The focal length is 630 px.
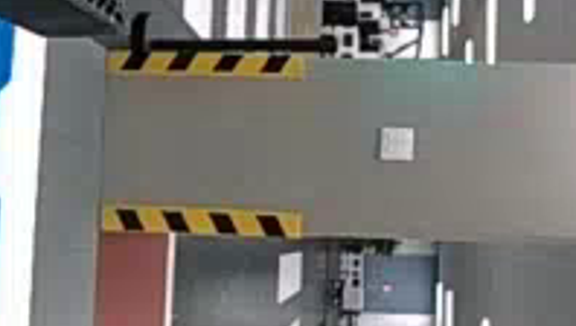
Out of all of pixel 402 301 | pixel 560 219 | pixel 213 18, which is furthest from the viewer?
pixel 402 301

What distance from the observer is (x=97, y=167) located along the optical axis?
2.533 m

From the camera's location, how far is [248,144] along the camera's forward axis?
247.5cm

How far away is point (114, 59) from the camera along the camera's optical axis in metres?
2.600

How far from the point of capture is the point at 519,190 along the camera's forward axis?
2.289 metres

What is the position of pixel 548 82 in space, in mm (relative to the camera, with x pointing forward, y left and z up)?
(2327, -991, 306)

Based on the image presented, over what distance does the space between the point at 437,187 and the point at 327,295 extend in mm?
10339

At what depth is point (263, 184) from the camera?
8.019 ft

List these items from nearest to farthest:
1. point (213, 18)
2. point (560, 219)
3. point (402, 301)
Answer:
point (560, 219) → point (213, 18) → point (402, 301)

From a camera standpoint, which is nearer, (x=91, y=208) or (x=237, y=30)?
(x=91, y=208)

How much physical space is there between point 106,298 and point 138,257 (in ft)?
1.166

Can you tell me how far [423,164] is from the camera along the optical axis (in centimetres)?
235.9

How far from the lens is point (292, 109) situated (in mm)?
2467

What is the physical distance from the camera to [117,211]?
252.9 cm

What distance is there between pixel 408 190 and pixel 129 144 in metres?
1.105

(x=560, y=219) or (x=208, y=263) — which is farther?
(x=208, y=263)

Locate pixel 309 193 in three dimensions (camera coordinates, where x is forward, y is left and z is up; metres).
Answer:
(2.412, -0.088, -0.119)

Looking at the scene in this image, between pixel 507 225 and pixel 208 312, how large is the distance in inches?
98.78

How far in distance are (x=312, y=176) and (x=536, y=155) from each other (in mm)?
850

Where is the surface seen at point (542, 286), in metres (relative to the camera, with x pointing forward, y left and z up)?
(5.778, -2.441, -1.187)

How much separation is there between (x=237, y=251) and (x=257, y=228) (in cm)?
263.4

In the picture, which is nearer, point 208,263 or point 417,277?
point 208,263

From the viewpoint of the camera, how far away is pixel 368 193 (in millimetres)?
2378
